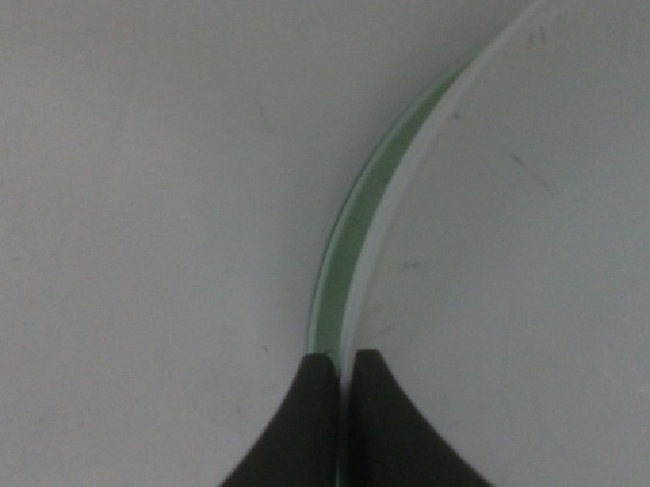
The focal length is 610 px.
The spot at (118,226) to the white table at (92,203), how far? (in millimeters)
9 mm
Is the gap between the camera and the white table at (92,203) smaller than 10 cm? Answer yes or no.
no
